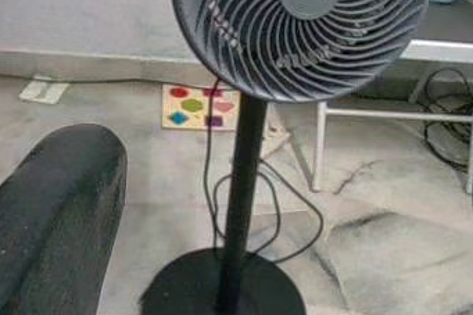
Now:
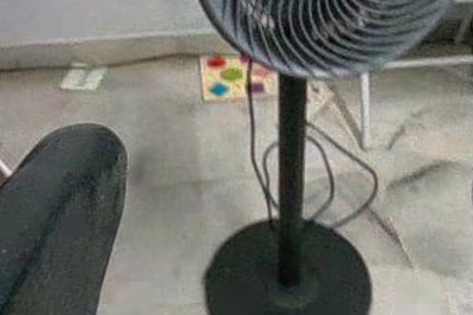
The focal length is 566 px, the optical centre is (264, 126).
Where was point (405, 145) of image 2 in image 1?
[353, 191]
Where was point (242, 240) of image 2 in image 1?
[183, 266]
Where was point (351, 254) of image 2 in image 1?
[290, 290]
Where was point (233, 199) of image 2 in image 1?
[179, 225]
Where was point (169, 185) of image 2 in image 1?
hidden
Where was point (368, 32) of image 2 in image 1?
[331, 65]
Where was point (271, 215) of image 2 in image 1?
[215, 244]
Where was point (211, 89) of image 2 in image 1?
[170, 117]
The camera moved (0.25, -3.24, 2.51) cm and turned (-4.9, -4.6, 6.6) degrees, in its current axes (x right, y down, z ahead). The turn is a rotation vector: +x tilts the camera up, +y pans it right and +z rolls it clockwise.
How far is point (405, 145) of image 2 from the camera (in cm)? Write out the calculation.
In image 1: (353, 191)
Lens distortion: small
With the camera's turn undone = (353, 191) rotated by (4.9, 4.6, -6.6) degrees = (404, 130)
Parallax in y = 130 - 145 = -15 px
Pixels from centre = 130 - 126 = 4 px
Depth = (focal length * move down - pixels from centre * move ahead) / parallax = (566 * (-3.24) - 4 * 2.51) / (-15) = (-1833.84 - 10.04) / (-15) = -1843.88 / (-15) = 122.9 cm
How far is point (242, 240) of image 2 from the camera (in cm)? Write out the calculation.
In image 1: (183, 266)
Lens distortion: small
With the camera's turn undone = (183, 266) rotated by (4.9, 4.6, -6.6) degrees = (243, 220)
Parallax in y = 220 - 240 = -20 px
Pixels from centre = 220 - 126 = 94 px
Depth = (focal length * move down - pixels from centre * move ahead) / parallax = (566 * (-3.24) - 94 * 2.51) / (-20) = (-1833.84 - 235.94) / (-20) = -2069.78 / (-20) = 103.5 cm
